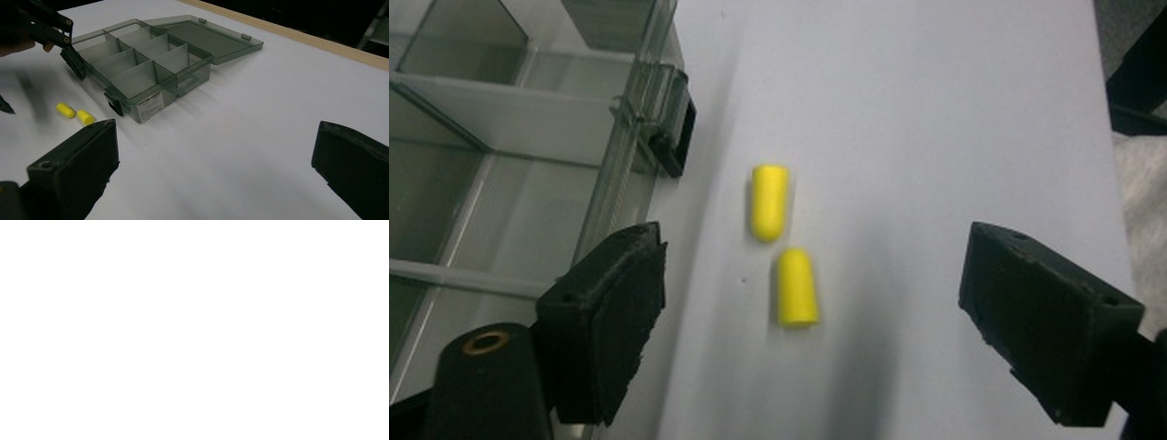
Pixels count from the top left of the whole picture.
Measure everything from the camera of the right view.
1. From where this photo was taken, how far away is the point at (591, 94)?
about 15.4 centimetres
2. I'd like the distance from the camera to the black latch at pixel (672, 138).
about 12.0 centimetres
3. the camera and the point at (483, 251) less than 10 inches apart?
yes
